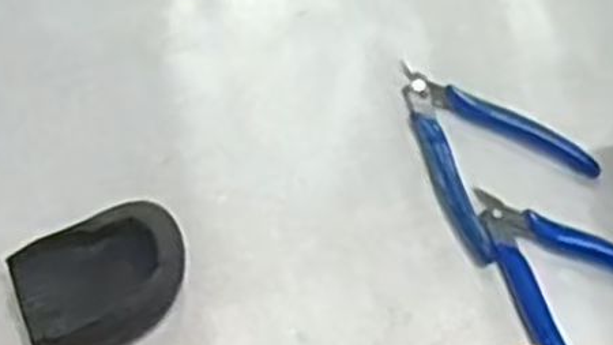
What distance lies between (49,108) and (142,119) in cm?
5.1

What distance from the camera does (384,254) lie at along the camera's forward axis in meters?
0.558

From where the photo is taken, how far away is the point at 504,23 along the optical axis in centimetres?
61.6

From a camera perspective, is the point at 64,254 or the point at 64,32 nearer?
the point at 64,254

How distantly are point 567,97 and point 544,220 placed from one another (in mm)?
85

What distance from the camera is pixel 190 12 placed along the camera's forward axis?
587 mm

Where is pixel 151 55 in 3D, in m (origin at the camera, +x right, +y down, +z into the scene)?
(-0.087, -0.066, 0.580)

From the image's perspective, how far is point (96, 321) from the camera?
19.81 inches

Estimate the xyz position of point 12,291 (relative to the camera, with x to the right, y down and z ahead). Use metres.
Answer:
(-0.147, 0.059, 0.519)

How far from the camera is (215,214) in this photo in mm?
555

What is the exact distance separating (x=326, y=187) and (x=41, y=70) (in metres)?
0.171

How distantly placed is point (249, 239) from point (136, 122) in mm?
90

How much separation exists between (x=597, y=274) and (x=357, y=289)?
0.127 metres

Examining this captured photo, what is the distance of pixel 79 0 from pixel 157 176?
0.114m

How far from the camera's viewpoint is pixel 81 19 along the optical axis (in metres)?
0.582

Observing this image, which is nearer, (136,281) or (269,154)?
(136,281)

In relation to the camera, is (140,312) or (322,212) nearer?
(140,312)

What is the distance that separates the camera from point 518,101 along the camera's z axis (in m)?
0.592

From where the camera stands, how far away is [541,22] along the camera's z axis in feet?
2.054

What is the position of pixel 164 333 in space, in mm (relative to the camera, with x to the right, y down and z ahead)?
(-72, 82, 530)

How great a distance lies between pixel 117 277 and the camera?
1.684ft
